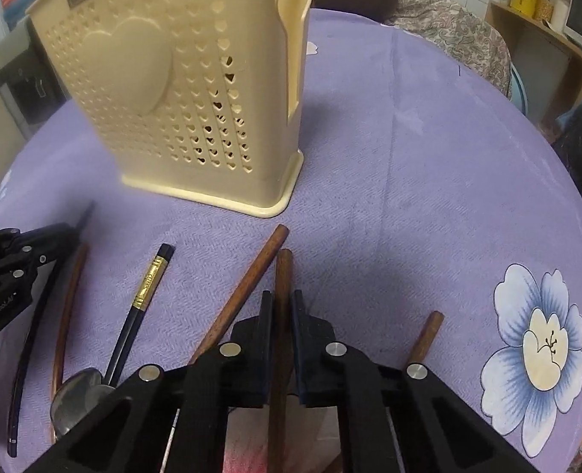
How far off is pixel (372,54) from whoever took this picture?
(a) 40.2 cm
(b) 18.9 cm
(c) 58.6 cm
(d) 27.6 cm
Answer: d
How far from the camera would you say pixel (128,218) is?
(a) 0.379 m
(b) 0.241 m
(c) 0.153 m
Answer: c
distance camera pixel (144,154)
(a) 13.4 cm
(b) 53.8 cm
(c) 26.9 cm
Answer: a
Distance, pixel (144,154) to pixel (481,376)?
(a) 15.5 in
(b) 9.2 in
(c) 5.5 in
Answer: b
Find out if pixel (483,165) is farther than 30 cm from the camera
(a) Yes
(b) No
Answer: b
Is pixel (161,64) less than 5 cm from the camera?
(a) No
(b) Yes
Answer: a
